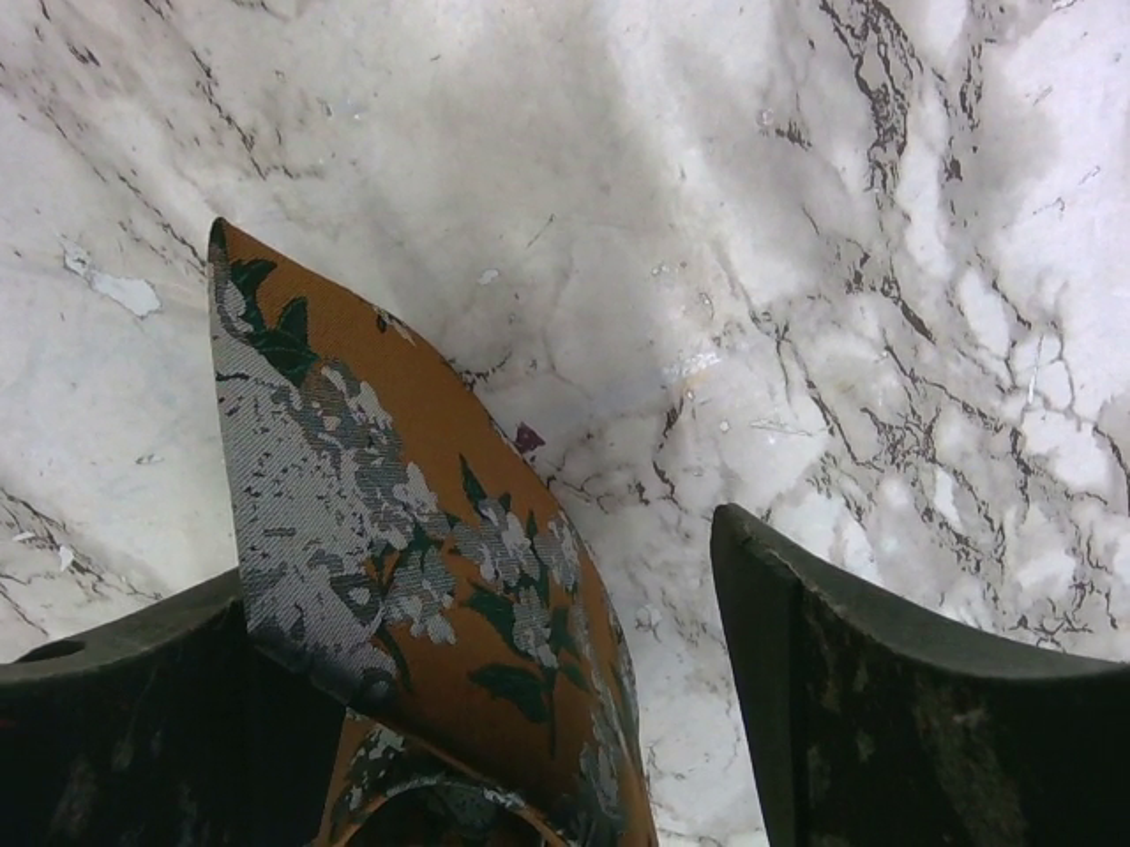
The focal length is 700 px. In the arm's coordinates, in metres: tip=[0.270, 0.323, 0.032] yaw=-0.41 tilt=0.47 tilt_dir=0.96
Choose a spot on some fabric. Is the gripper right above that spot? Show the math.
Fabric: at (417, 574)
Spot straight below the gripper: (543, 519)
Gap right in the image ≈ -0.020 m
Gap up in the image ≈ 0.020 m (measured in the arm's xy plane; from this camera angle, the point appears below the landing spot)
Image right, in the arm's axes = (cos(yaw), sin(yaw)) = (cos(-0.41), sin(-0.41)) = (0.917, -0.399)
Image up, in the arm's axes = (-sin(yaw), cos(yaw)) = (0.399, 0.917)
Move = gap right · image right + gap up · image up = -0.020 · (0.917, -0.399) + 0.020 · (0.399, 0.917) = (-0.010, 0.026) m
New position = tip + move = (0.270, 0.323) + (-0.010, 0.026) = (0.260, 0.349) m
Length of the move = √((-0.010)² + 0.026²) = 0.028 m
Lined up (within 0.02 m)? 0.028 ≥ 0.02, so no
